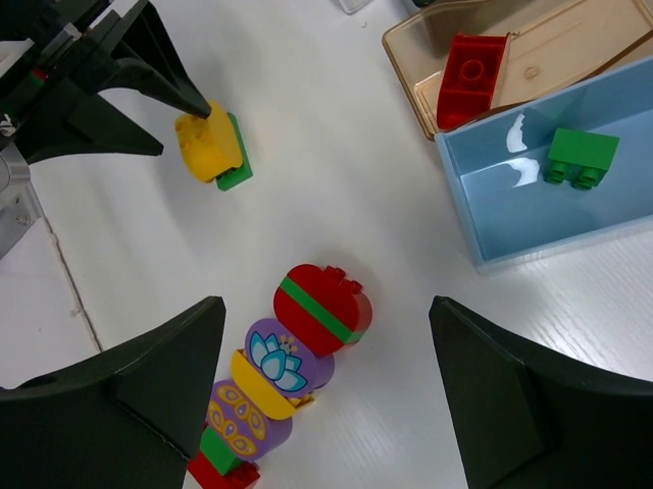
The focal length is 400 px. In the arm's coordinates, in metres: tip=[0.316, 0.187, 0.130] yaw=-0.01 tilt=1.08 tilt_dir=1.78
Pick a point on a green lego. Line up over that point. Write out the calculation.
Green lego: pixel (582, 155)
Where the gripper would land: (405, 314)
Gap right in the image ≈ 0.110 m
Gap up in the image ≈ 0.085 m
Image right, in the arm's axes = (cos(yaw), sin(yaw)) = (cos(-0.01), sin(-0.01)) = (1.000, -0.010)
Image up, in the arm's axes = (-sin(yaw), cos(yaw)) = (0.010, 1.000)
Move = gap right × image right + gap up × image up = 0.110 × (1.000, -0.010) + 0.085 × (0.010, 1.000) = (0.111, 0.084) m
New position = tip + move = (0.316, 0.187) + (0.111, 0.084) = (0.427, 0.271) m
Distance to move = √(0.111² + 0.084²) = 0.139 m
Lined up to begin with (within 0.02 m)? 0.139 ≥ 0.02, so no
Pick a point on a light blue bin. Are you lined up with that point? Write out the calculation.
Light blue bin: pixel (517, 218)
Where the gripper would land: (405, 314)
Gap right in the image ≈ 0.076 m
Gap up in the image ≈ 0.061 m
Image right, in the arm's axes = (cos(yaw), sin(yaw)) = (cos(-0.01), sin(-0.01)) = (1.000, -0.010)
Image up, in the arm's axes = (-sin(yaw), cos(yaw)) = (0.010, 1.000)
Move = gap right × image right + gap up × image up = 0.076 × (1.000, -0.010) + 0.061 × (0.010, 1.000) = (0.077, 0.060) m
New position = tip + move = (0.316, 0.187) + (0.077, 0.060) = (0.393, 0.247) m
Distance to move = √(0.077² + 0.060²) = 0.098 m
Lined up (within 0.02 m)? 0.098 ≥ 0.02, so no
